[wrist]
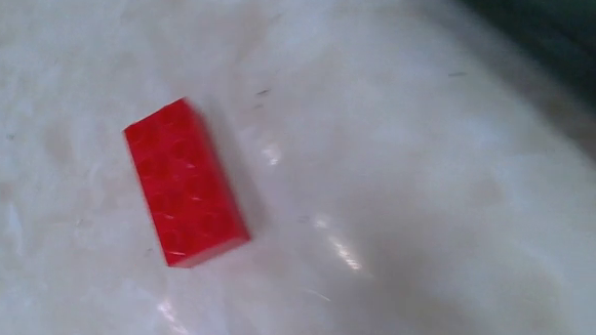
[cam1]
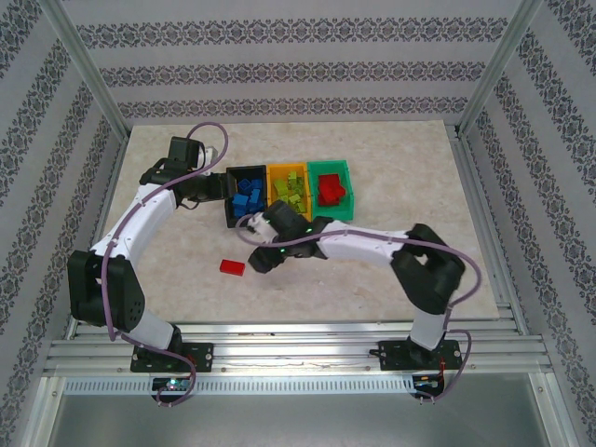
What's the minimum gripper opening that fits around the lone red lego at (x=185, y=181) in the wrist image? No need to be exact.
around 0.03 meters
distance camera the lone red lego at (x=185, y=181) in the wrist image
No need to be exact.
around 0.16 meters
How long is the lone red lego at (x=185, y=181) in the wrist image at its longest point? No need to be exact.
around 0.06 meters
